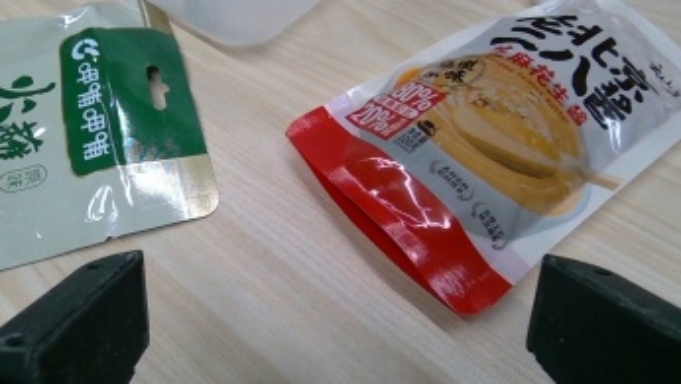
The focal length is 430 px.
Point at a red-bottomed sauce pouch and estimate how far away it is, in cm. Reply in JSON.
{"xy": [467, 152], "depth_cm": 14.1}
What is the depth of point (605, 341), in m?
0.072
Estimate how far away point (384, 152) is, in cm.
14.4
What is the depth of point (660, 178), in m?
0.155
